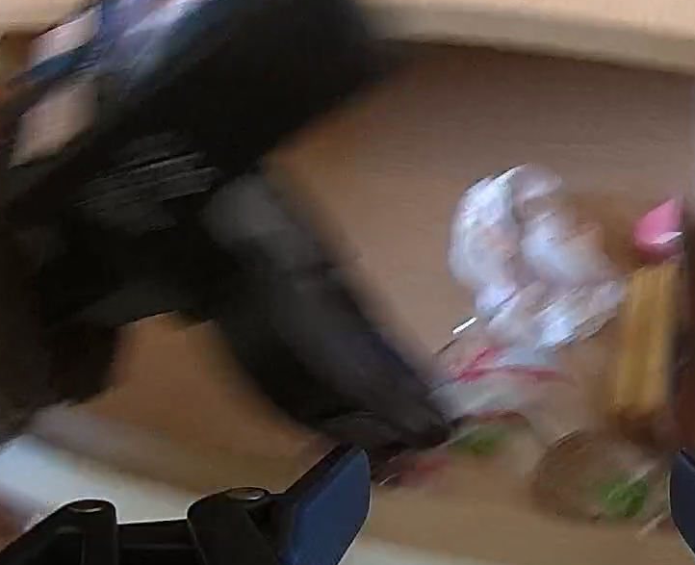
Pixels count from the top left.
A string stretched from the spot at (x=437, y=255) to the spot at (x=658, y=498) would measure 16 centimeters.
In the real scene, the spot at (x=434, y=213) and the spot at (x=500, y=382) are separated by 10 centimeters, point to point.
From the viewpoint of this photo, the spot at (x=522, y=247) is 34 centimeters away.
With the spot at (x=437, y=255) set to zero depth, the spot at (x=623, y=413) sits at -7 centimeters.
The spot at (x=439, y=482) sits 30 centimeters from the camera.
